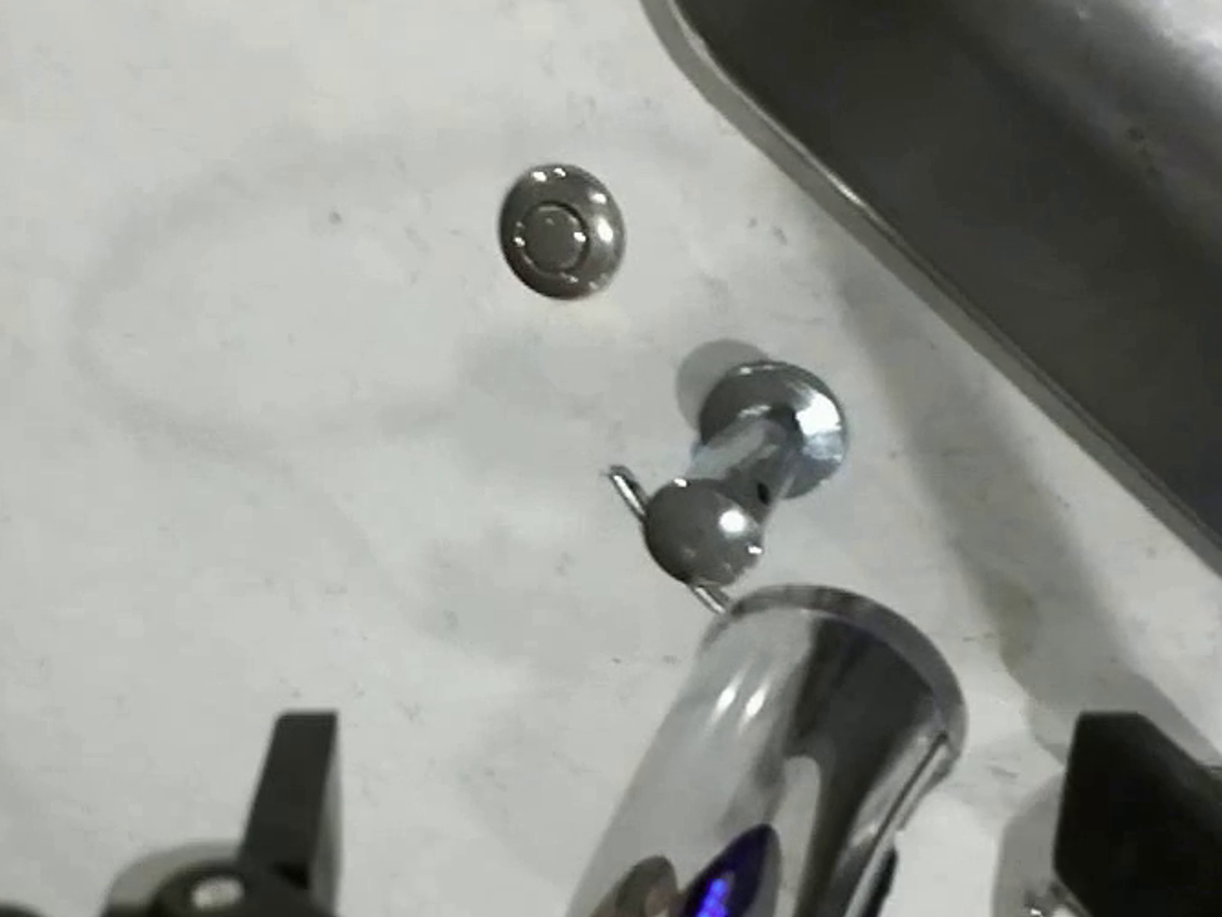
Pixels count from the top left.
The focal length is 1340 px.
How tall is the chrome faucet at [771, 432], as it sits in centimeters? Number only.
8.2
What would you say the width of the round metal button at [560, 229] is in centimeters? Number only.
4.5
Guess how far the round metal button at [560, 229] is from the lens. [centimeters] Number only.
46.5
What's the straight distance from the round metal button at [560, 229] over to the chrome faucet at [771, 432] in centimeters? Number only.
10.3
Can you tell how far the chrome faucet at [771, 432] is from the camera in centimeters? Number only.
43.9
